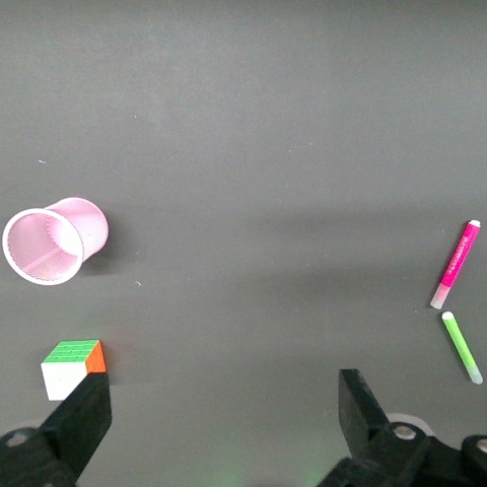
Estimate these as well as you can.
<question>Is the pink cup seen at [48, 242] narrow enough to fit between gripper fingers that open to 49 millimeters? Write 1 for yes and 0 for no.</question>
<answer>0</answer>
<question>To get the pink cup seen at [48, 242] over to the slim magenta-pink marker seen at [472, 230], would it have to go right or left in the image?</question>
<answer>Right</answer>
<question>To get to the slim magenta-pink marker seen at [472, 230] in this view, which way must the puzzle cube seen at [70, 360] slide, left or right?</question>
<answer>Right</answer>
<question>Does the slim magenta-pink marker seen at [472, 230] need to move down or up in the image so that it reaches the puzzle cube seen at [70, 360]?</question>
<answer>Down</answer>
<question>The puzzle cube seen at [70, 360] is the goal: which vertical direction on screen gets the pink cup seen at [48, 242] there?</question>
<answer>Down</answer>
